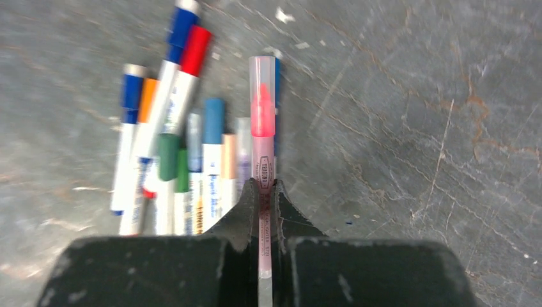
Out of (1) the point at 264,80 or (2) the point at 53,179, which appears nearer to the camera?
(1) the point at 264,80

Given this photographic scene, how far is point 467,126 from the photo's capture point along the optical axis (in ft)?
0.576

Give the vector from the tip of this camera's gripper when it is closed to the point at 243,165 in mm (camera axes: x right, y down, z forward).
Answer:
(-16, -9, 38)

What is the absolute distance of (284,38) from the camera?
0.592 feet

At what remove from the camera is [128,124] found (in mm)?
192

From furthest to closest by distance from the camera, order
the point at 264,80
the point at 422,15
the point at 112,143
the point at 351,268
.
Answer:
the point at 112,143 > the point at 422,15 > the point at 264,80 > the point at 351,268

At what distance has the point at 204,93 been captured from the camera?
0.630 feet

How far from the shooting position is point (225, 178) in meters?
0.188

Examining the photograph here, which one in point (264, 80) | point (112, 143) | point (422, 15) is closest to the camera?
point (264, 80)

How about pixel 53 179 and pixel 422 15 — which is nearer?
pixel 422 15

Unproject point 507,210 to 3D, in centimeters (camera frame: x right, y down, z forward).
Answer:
(15.7, 3.7, 18.0)

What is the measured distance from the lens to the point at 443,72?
0.172 m

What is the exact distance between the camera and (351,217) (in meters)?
0.193

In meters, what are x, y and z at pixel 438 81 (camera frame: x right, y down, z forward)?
(0.107, -0.046, 0.173)

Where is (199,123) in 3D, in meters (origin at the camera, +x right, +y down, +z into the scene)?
(-0.047, -0.020, 0.184)

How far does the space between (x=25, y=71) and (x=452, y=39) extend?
298 millimetres

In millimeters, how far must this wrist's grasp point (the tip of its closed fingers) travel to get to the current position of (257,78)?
56

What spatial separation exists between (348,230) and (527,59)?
0.152 meters

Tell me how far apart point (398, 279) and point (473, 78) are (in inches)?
7.47

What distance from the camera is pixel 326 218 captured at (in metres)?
0.195

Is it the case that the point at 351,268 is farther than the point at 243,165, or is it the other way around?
the point at 243,165

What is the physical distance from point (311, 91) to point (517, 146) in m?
0.135

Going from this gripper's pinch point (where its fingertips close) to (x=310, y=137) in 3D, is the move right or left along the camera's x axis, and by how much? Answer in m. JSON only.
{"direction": "right", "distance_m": 0.030}

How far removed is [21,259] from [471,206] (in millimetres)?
352

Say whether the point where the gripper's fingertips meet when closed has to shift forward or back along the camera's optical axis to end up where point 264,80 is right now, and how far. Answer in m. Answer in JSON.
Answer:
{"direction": "back", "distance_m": 0.019}

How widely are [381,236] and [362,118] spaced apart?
3.30 inches

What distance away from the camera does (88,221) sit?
0.716ft
